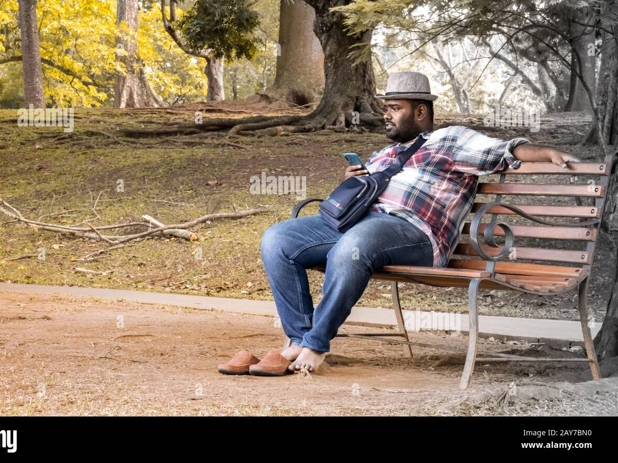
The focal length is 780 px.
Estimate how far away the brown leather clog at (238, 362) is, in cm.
411.7
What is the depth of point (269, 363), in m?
4.05
